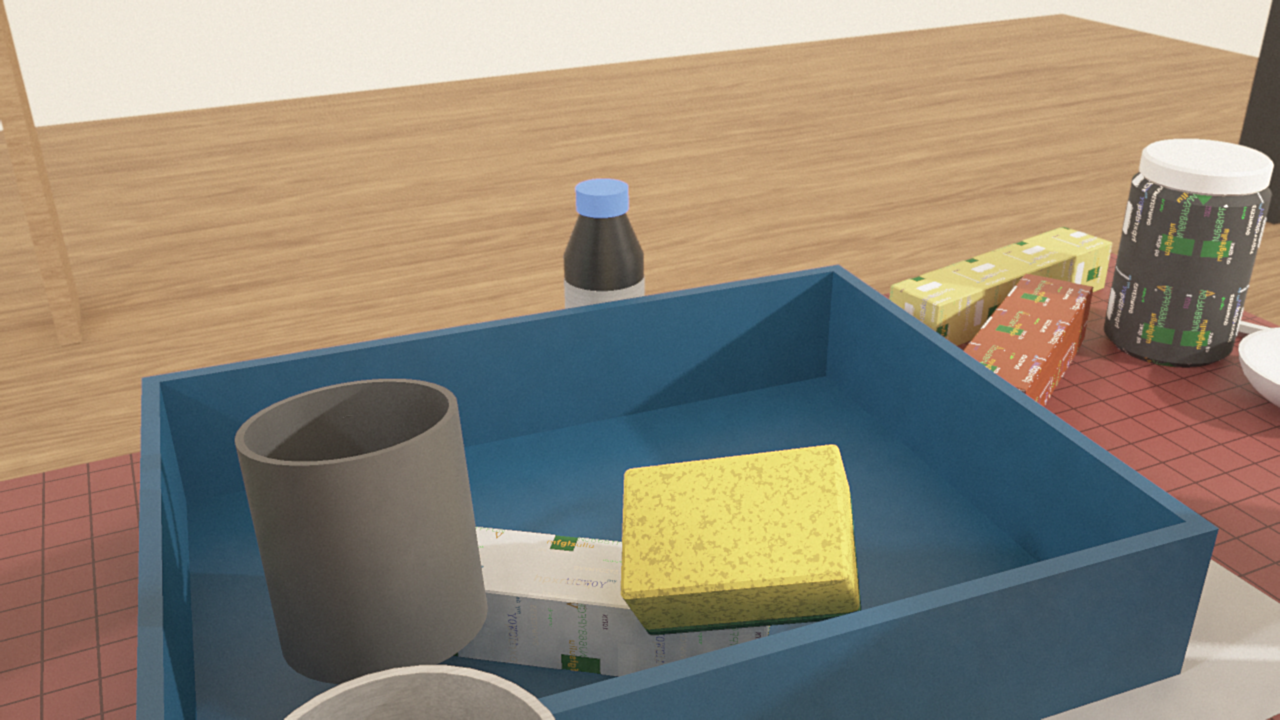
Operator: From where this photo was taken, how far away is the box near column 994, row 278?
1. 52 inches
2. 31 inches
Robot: 2
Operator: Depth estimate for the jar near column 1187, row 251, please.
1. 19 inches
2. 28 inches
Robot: 2
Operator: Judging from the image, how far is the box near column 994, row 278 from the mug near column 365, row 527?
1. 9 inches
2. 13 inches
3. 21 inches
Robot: 3
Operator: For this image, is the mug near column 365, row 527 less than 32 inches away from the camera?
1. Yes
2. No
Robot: 1
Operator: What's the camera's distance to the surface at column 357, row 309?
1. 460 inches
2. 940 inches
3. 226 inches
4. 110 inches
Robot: 4
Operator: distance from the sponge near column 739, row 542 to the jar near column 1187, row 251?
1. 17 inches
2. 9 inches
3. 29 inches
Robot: 1
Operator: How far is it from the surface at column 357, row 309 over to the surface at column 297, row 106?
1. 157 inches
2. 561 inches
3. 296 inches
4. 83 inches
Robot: 4
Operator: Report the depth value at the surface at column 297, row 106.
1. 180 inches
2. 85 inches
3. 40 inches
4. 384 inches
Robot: 1
